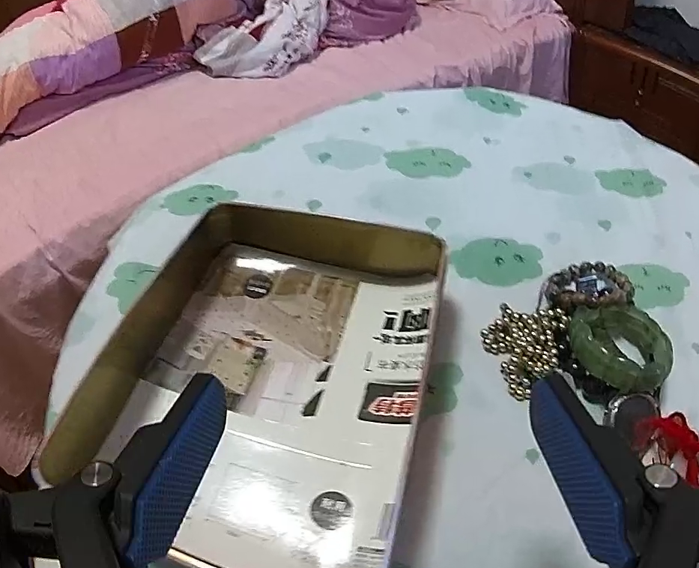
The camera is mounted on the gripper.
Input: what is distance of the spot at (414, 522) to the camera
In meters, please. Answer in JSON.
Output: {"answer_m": 0.187}
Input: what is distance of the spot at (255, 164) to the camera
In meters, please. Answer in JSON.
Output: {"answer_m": 0.386}
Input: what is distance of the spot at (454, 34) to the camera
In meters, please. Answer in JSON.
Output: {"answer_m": 1.101}
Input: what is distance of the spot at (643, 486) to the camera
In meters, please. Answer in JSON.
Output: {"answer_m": 0.065}
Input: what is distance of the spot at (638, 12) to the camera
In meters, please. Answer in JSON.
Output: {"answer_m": 1.133}
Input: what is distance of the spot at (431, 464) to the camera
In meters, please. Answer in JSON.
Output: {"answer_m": 0.207}
